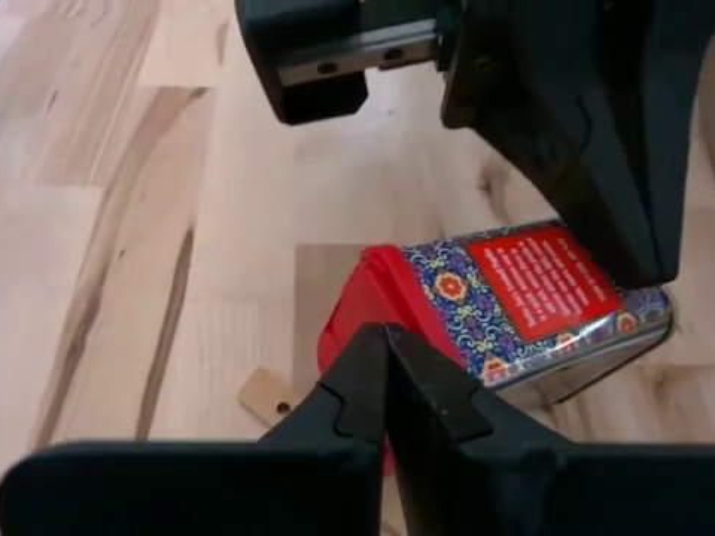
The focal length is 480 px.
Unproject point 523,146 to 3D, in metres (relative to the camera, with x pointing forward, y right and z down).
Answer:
(0.132, 0.045, -0.033)

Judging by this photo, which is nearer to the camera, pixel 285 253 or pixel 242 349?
pixel 242 349

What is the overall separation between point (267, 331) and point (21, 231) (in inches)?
4.61

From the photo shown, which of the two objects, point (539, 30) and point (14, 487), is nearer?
point (14, 487)

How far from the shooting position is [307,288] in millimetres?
200

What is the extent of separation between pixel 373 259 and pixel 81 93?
0.222m

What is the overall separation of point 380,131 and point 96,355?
6.71 inches

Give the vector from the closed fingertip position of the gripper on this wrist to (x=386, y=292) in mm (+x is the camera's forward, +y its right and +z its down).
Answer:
(4, 0, -13)

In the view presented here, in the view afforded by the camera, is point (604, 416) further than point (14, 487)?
Yes

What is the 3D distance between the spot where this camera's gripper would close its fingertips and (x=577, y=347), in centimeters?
4.3

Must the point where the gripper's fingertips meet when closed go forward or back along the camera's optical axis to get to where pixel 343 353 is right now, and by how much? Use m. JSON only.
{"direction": "back", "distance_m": 0.024}

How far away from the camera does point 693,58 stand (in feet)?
0.368

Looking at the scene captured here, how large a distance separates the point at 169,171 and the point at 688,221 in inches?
10.03

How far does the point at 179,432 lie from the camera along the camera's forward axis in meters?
0.165

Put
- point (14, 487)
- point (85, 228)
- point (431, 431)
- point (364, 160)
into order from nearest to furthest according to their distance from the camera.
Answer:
1. point (14, 487)
2. point (431, 431)
3. point (85, 228)
4. point (364, 160)

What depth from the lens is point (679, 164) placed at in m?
0.113

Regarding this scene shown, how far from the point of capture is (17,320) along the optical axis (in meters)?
0.180

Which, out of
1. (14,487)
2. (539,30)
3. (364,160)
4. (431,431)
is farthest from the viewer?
(364,160)

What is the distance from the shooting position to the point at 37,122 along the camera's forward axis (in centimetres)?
23.6

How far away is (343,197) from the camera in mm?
229

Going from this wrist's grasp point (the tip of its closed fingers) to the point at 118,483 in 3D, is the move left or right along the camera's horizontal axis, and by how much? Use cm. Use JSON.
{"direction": "left", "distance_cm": 2.4}

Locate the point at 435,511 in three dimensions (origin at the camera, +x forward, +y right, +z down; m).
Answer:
(0.069, 0.011, 0.035)

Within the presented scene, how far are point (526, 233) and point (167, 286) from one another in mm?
140

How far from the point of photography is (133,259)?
0.655 feet

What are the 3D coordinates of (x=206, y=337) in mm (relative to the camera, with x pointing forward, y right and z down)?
(185, -59, 27)

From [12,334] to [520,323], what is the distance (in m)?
0.181

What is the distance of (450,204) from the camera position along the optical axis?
9.16 inches
